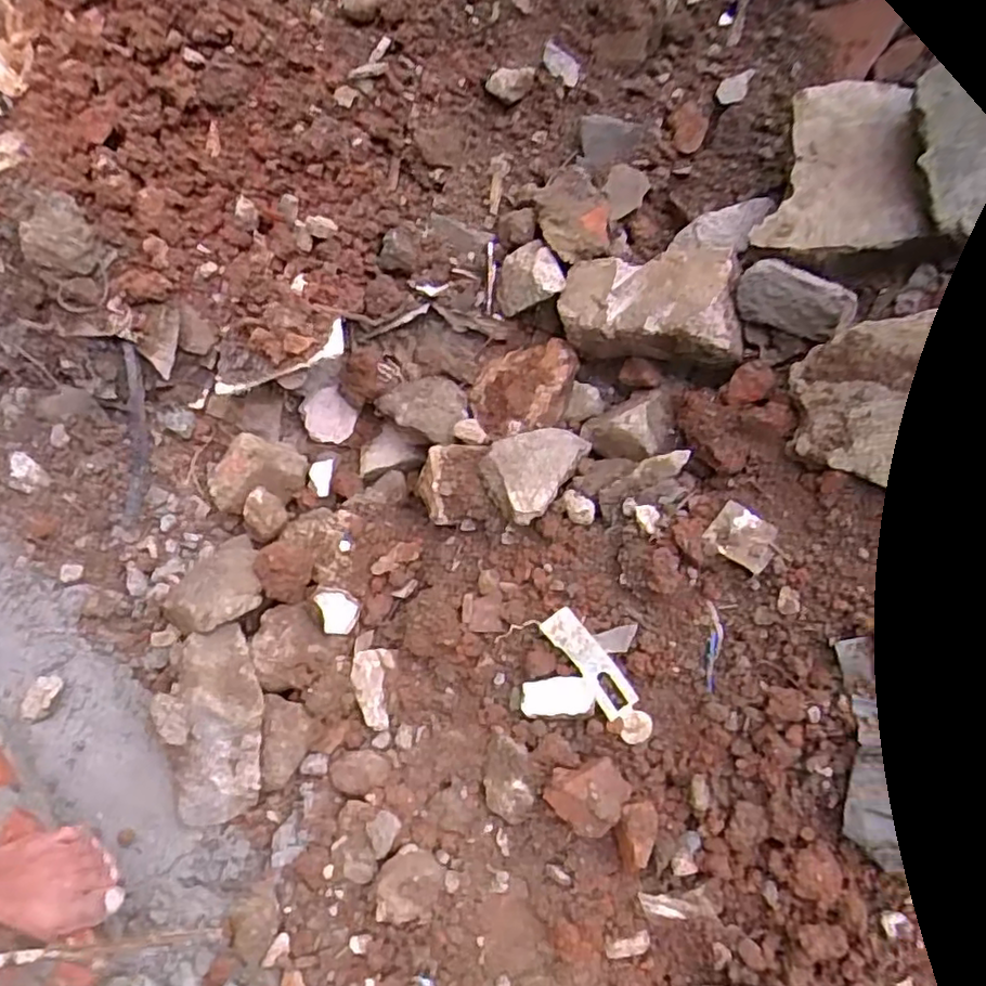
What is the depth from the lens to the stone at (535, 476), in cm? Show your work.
Edges: (569, 431), (505, 518)
Physical size across the view ≈ 12.7 cm
Size in pixels = √((569 − 505)² + (518 − 431)²) = 108 px
Focal length ≈ 690 px
Distance = focal length × physical size ÷ size in pixels = 690 × 12.7 ÷ 108 = 81.1 cm
